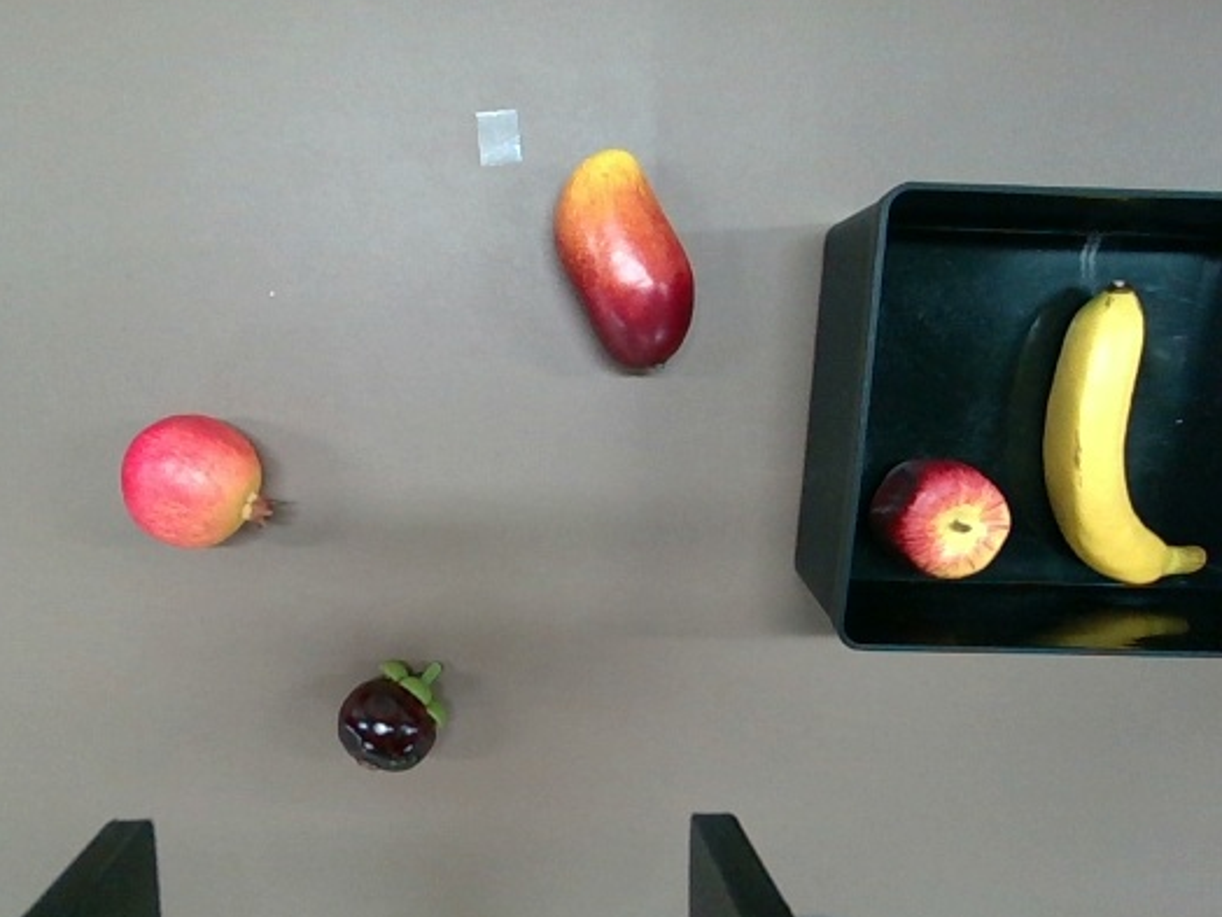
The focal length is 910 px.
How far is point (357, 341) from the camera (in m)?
0.547
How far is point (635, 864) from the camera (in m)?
0.621
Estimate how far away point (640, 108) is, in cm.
52.0
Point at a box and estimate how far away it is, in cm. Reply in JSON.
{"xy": [836, 416], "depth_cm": 50.1}
